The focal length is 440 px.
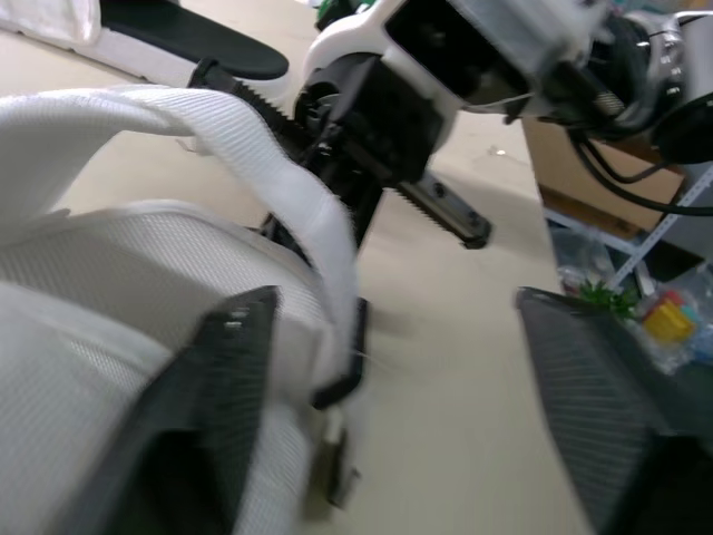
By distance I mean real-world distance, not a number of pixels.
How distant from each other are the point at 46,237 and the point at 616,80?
0.860 feet

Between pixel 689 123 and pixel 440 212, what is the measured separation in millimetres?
181

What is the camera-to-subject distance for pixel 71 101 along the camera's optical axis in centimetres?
8.6

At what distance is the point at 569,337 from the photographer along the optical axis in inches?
3.08

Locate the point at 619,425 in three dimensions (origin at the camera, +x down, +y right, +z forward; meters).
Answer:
(0.022, 0.038, 0.063)

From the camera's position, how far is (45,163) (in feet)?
0.318

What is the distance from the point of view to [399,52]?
0.140 metres

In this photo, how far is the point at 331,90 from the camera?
0.496 ft

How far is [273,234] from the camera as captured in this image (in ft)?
0.447

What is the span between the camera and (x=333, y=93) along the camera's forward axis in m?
0.151

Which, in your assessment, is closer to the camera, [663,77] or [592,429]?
[592,429]

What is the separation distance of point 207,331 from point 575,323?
0.066 m

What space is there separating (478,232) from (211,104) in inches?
4.44

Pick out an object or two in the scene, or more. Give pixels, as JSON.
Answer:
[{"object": "white mesh strap", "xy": [255, 167]}]

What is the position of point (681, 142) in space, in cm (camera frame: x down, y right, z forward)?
(-7.3, 18.6, 24.8)

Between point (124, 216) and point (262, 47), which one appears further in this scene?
point (262, 47)

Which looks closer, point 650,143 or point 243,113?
point 243,113

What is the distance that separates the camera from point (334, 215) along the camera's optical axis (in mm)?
109
